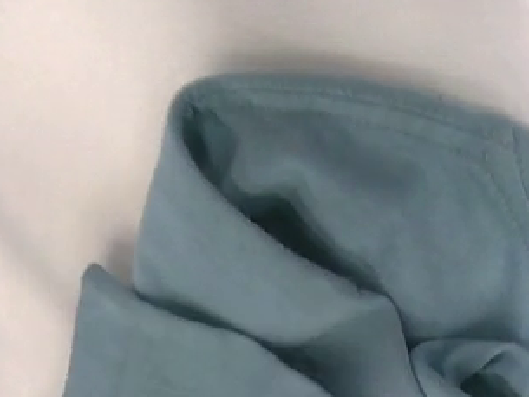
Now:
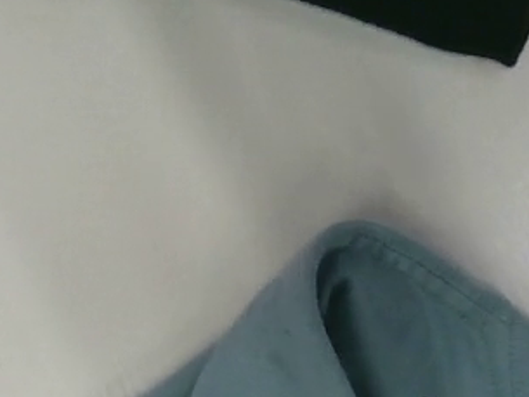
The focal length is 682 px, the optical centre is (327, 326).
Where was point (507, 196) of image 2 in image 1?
[510, 12]
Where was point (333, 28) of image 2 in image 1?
out of view
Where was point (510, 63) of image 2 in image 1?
out of view
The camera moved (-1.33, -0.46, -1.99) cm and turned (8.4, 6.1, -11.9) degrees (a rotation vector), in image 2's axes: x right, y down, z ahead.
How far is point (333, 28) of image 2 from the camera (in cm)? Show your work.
Same point in image 1: out of view, so can't triangulate
Depth by eye ~ 19.4 cm
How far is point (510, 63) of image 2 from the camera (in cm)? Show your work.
Same point in image 1: out of view, so can't triangulate
Depth by eye ~ 17.3 cm
